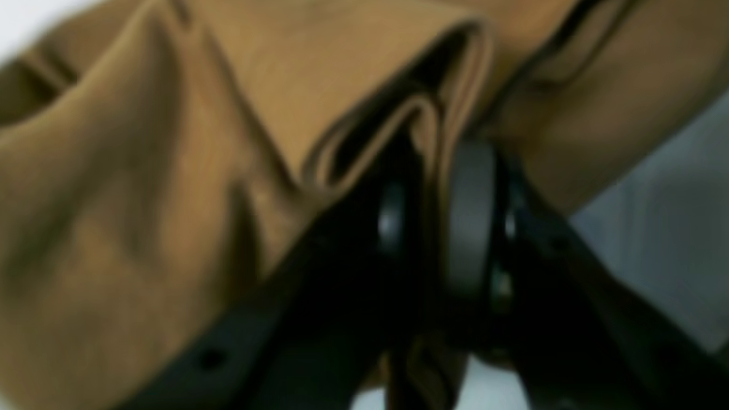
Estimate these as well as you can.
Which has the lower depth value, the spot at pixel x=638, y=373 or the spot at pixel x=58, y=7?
spot at pixel x=638, y=373
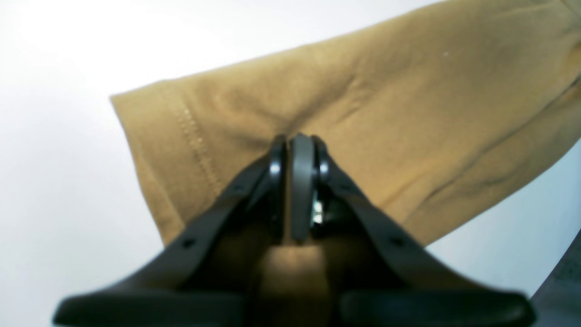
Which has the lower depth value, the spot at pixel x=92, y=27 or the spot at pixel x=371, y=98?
spot at pixel x=92, y=27
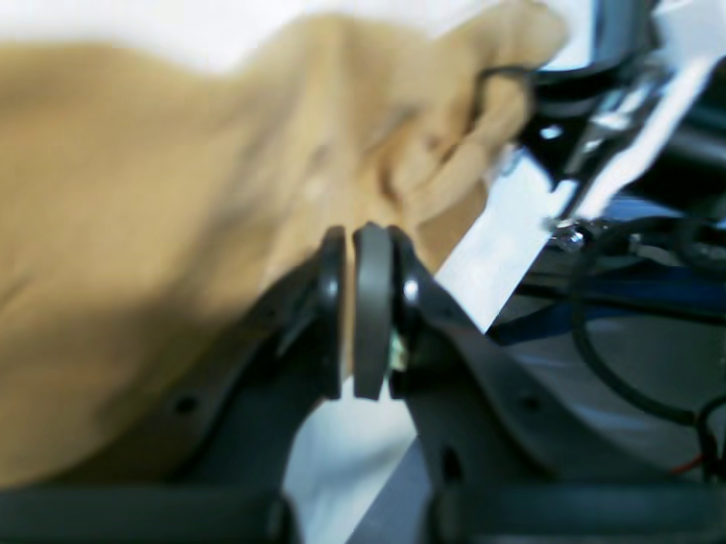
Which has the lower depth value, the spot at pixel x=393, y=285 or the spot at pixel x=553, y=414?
spot at pixel x=553, y=414
